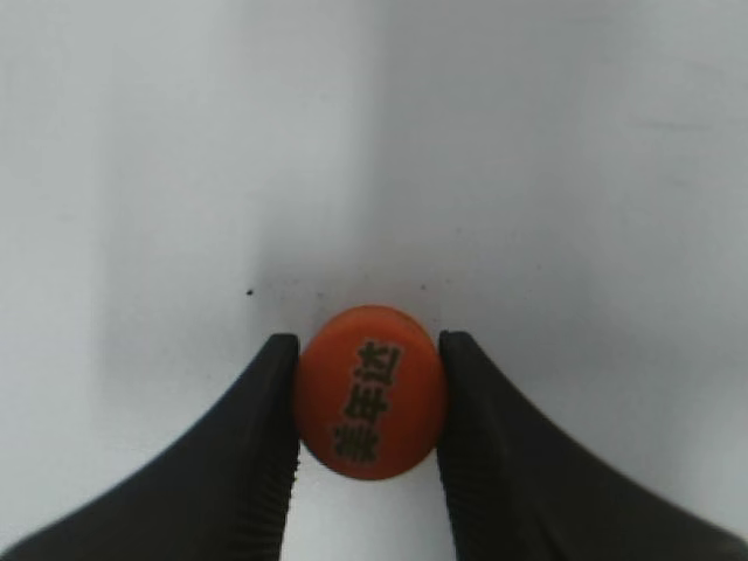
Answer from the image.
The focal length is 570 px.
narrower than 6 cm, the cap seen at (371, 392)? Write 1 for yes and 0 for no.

1

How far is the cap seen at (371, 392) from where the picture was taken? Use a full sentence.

The cap seen at (371, 392) is at a depth of 9.7 cm.

